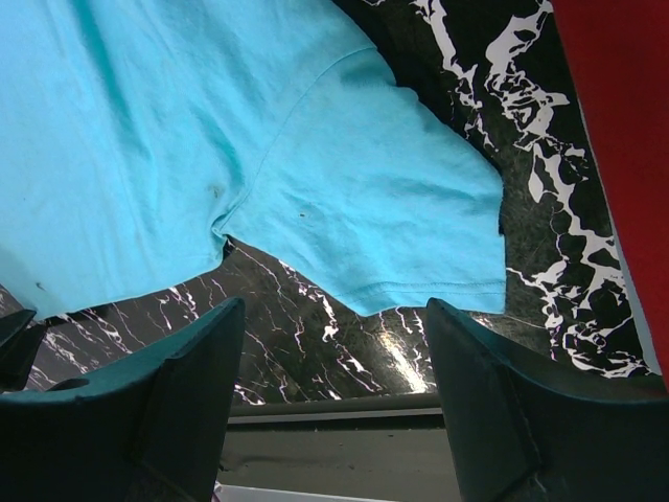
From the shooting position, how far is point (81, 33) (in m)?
0.237

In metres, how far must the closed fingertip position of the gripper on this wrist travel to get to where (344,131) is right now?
0.107

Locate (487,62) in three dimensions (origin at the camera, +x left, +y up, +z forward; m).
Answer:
(-0.065, 0.084, 0.177)

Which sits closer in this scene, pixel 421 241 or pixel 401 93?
pixel 401 93

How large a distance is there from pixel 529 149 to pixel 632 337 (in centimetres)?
13.0

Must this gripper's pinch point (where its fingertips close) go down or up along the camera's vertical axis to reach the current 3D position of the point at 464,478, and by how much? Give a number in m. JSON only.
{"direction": "down", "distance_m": 0.040}

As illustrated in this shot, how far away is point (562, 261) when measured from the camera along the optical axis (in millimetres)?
219

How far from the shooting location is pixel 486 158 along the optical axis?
20.2 centimetres

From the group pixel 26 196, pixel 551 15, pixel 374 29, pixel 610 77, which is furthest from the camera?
pixel 26 196

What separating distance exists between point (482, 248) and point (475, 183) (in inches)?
1.68

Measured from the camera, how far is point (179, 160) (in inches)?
10.69

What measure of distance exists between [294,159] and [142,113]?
0.109 meters

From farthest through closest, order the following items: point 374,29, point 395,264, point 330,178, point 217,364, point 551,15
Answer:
point 395,264 > point 330,178 > point 374,29 > point 551,15 > point 217,364

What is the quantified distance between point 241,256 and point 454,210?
0.164 meters

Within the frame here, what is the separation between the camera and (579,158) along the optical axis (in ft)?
0.612

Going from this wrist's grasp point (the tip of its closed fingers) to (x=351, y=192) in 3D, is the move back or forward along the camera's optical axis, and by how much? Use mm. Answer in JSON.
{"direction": "forward", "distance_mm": 88}

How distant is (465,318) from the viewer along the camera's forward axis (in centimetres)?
12.2

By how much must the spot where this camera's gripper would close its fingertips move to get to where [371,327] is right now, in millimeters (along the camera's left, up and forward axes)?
(-26, -34, 154)

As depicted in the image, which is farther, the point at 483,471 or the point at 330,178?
the point at 330,178

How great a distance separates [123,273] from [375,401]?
255mm

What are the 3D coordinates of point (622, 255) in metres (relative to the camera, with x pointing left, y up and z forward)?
(-0.124, 0.000, 0.176)

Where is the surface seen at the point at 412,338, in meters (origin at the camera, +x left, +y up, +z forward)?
(-0.053, -0.059, 0.293)

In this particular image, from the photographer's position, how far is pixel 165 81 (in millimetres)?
239

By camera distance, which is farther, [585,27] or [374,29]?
[374,29]

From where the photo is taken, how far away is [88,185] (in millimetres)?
320

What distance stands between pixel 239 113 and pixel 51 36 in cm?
13.9

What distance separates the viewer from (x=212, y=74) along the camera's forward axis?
20.8 centimetres
